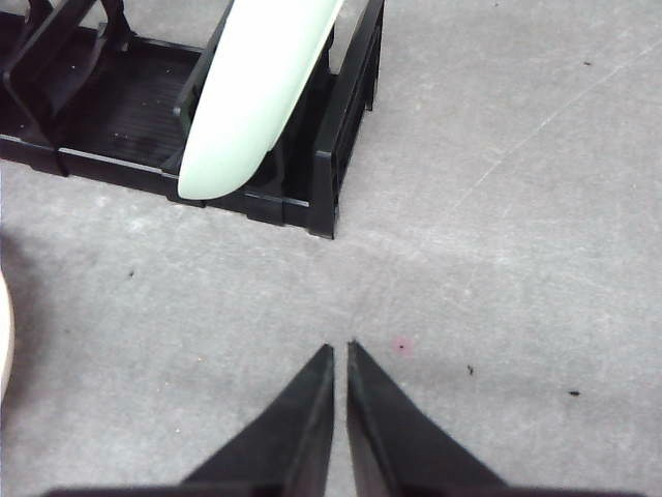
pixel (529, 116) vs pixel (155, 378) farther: pixel (529, 116)
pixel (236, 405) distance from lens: 0.235 m
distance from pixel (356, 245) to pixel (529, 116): 0.158 m
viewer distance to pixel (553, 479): 0.221 m
